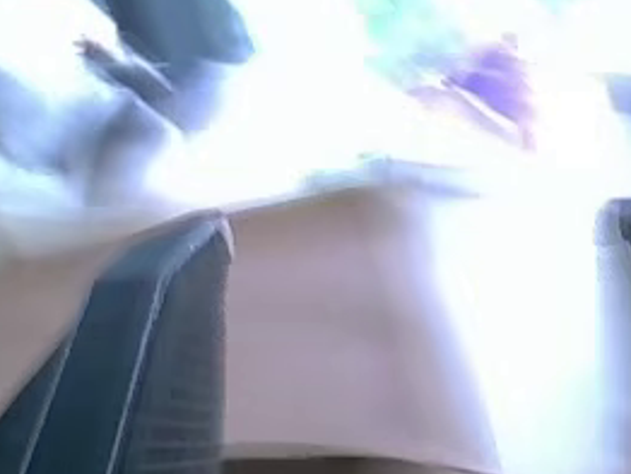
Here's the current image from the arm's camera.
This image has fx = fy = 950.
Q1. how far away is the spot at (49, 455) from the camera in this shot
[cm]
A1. 6.6 cm

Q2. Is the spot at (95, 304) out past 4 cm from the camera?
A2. Yes

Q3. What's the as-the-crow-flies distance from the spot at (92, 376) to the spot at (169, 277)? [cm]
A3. 1.4 cm

